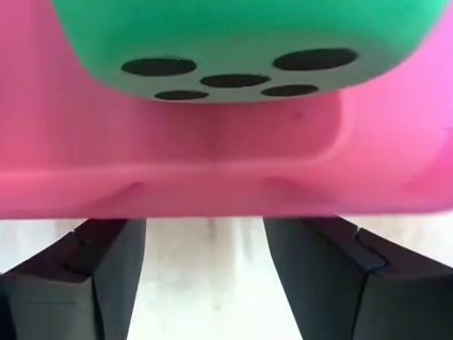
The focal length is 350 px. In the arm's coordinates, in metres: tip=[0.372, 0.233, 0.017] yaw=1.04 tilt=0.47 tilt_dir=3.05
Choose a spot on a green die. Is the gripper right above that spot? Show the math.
Green die: at (164, 51)
Spot straight below the gripper: (218, 200)
Gap right in the picture: about -0.002 m
Gap up in the picture: about 0.033 m
Picture right, in the arm's axes = (cos(yaw), sin(yaw)) = (cos(1.04), sin(1.04)) = (0.506, 0.862)
Picture up, in the arm's axes = (-sin(yaw), cos(yaw)) = (-0.862, 0.506)
Move = gap right * picture right + gap up * picture up = -0.002 * (0.506, 0.862) + 0.033 * (-0.862, 0.506) = (-0.029, 0.015) m
New position = tip + move = (0.372, 0.233) + (-0.029, 0.015) = (0.343, 0.248) m
Distance to move = sqrt((-0.029)^2 + 0.015^2) = 0.033 m
Lined up (within 0.02 m)? 0.033 >= 0.02, so no
